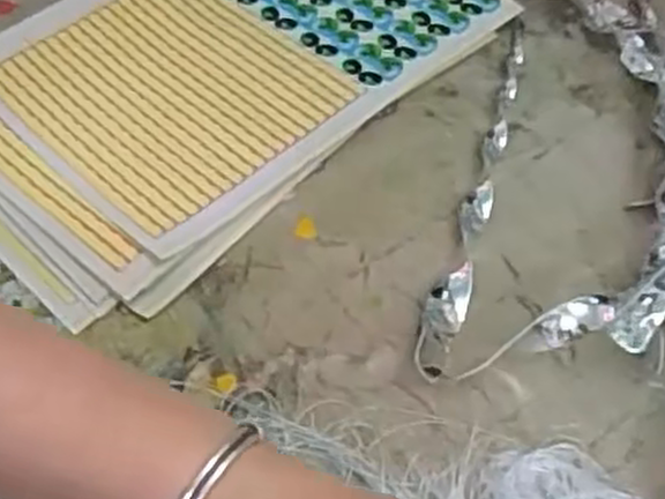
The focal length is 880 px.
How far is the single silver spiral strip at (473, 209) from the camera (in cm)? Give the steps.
Endpoints: (524, 35), (417, 368)
Actual size ~ 21.6 cm
Size in pixels = sqrt((524 - 417)**2 + (368 - 35)**2) = 350 px
Depth = focal length * actual size / size in pixels = 880 * 21.6 / 350 = 54.3 cm
